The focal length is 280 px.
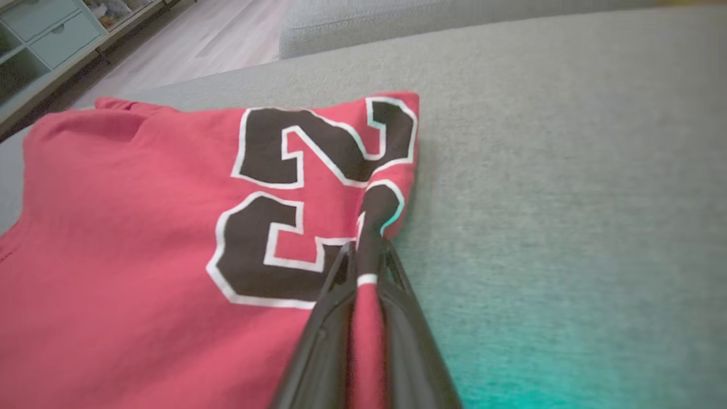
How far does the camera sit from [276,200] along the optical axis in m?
0.106

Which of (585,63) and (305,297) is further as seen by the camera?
(585,63)

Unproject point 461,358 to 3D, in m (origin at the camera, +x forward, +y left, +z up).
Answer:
(0.084, -0.030, -0.040)

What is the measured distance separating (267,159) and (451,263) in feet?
0.275

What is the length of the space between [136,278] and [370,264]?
3.18 inches

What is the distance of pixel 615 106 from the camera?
0.421 feet

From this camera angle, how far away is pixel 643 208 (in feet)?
0.321

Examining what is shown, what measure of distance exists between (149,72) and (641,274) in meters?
2.102

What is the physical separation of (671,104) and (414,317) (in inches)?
6.46

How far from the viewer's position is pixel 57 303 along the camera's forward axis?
9.2 cm

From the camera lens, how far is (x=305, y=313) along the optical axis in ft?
0.287

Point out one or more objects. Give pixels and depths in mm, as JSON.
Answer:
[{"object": "jersey", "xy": [141, 226], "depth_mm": 102}]

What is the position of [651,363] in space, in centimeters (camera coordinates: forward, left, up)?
(7.4, -8.1, -3.9)

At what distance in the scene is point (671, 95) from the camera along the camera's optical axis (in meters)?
0.126

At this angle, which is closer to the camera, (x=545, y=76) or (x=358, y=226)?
(x=358, y=226)

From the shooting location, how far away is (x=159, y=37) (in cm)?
190.4

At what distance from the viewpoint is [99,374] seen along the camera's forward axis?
77 mm

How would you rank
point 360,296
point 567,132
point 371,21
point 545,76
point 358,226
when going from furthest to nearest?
point 371,21
point 545,76
point 567,132
point 358,226
point 360,296
